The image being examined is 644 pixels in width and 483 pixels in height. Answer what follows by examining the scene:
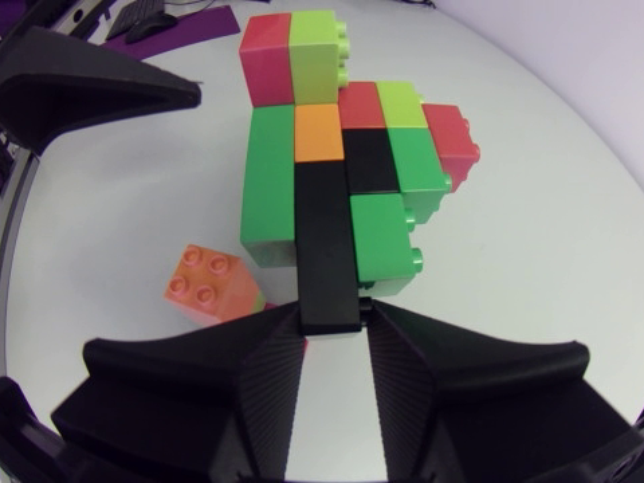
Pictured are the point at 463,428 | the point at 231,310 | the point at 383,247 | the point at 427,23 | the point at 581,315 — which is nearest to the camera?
the point at 463,428

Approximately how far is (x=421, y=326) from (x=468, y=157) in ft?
0.298

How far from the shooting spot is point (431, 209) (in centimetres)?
13.5

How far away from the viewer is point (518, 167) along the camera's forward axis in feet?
0.923

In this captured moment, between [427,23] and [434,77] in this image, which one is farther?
[427,23]

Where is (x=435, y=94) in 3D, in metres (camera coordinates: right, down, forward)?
(0.146, -0.191, 0.345)

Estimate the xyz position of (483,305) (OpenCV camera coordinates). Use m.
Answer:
(0.119, 0.049, 0.202)

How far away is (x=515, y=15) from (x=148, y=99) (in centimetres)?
71.2

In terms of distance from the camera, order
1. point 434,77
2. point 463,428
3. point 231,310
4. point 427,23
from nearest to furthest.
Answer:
point 463,428 → point 231,310 → point 434,77 → point 427,23

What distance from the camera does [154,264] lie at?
8.33 inches

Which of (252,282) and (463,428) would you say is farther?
(252,282)

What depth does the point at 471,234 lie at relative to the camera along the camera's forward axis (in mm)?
234

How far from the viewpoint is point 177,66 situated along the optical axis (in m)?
0.379

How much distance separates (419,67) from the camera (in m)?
0.383

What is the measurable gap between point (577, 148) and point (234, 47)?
55.7 cm

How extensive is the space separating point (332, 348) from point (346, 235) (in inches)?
3.95

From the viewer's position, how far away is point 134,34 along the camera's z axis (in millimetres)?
443

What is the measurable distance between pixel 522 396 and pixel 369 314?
7.2 cm

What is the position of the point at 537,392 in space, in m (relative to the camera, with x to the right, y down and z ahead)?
(0.039, 0.029, 0.041)

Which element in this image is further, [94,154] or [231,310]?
[94,154]

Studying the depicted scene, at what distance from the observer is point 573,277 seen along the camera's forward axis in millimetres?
212

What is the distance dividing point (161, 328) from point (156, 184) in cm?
13.7

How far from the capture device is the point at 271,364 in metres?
0.071
